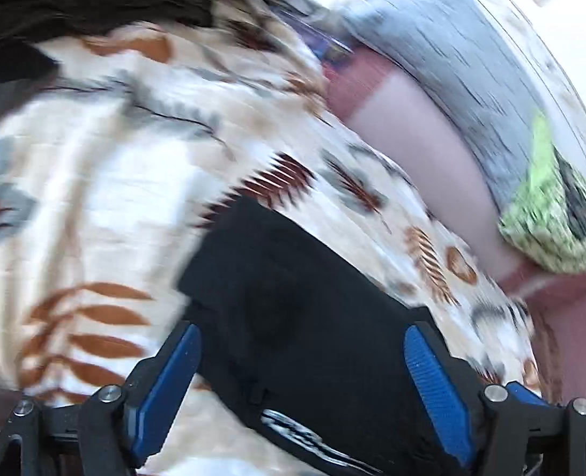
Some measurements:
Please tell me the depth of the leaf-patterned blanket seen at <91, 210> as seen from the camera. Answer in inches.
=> 7.2
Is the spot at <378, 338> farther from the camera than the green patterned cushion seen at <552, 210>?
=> no
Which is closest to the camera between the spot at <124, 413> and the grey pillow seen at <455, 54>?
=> spot at <124, 413>
